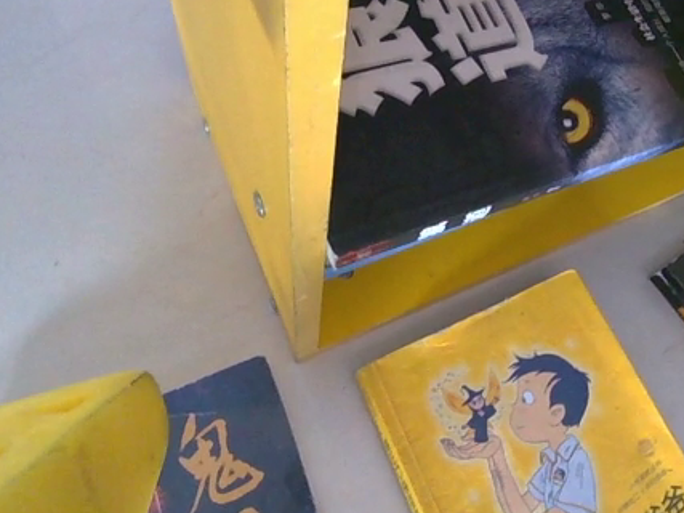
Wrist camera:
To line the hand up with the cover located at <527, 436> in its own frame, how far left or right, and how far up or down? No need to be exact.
It's 5 centimeters right and 21 centimeters down.
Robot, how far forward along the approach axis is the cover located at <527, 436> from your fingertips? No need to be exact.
Close to 17 centimeters.
